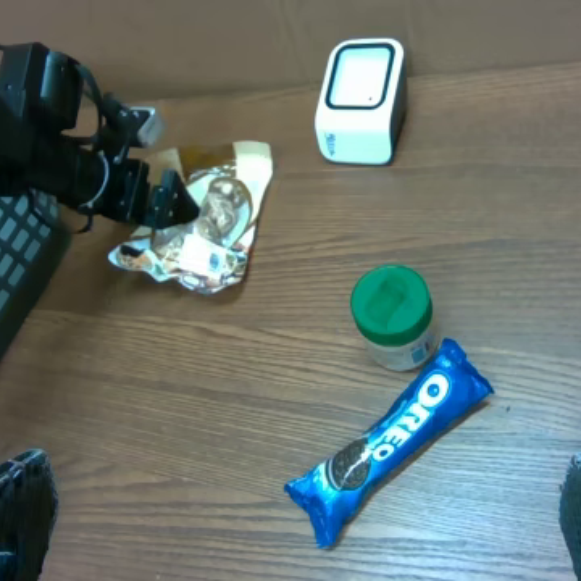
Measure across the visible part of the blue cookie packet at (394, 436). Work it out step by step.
Actual span: about 18.0 cm
Opposite edges: (308, 515), (472, 367)
Apparent span = sqrt((472 - 308)^2 + (515 - 367)^2) = 221 px
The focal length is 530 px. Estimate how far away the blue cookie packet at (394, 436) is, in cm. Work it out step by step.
Depth = focal length * actual span / apparent span = 530 * 18.0 / 221 = 43.2 cm
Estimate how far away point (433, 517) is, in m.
0.415
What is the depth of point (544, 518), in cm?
39.2
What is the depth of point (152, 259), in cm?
59.9
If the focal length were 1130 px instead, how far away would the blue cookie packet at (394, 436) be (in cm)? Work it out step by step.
Depth = focal length * actual span / apparent span = 1130 * 18.0 / 221 = 92.0 cm
